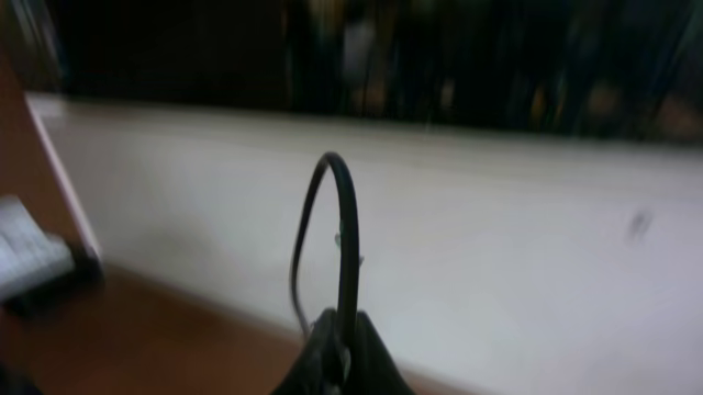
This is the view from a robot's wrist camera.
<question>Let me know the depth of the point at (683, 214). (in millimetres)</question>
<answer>346</answer>
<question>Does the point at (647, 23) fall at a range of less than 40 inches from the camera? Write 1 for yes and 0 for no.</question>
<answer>1</answer>
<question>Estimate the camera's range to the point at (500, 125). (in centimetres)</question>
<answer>65.5</answer>
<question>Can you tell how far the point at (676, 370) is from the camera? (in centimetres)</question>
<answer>41.3</answer>
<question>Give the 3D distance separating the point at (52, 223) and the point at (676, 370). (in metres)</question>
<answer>1.138</answer>
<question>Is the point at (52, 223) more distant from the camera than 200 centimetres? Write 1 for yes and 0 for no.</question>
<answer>0</answer>
